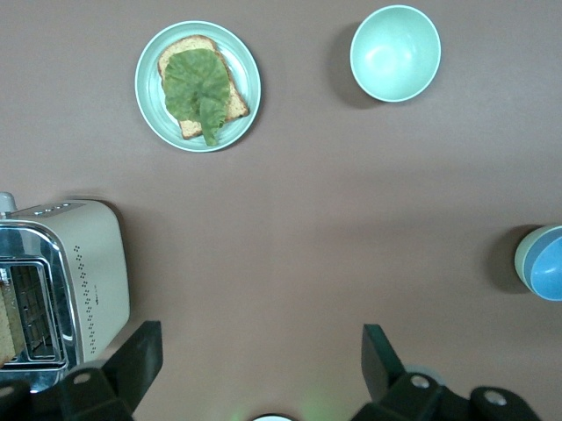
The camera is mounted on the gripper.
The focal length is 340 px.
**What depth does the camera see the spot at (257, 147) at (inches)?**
approximately 22.9in

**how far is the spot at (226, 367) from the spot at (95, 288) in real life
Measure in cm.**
approximately 30.9cm

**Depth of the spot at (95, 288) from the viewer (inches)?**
approximately 19.8in

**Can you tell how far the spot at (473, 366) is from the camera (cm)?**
approximately 67.6cm

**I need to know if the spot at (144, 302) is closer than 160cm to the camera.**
yes

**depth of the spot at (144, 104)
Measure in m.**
approximately 0.547m

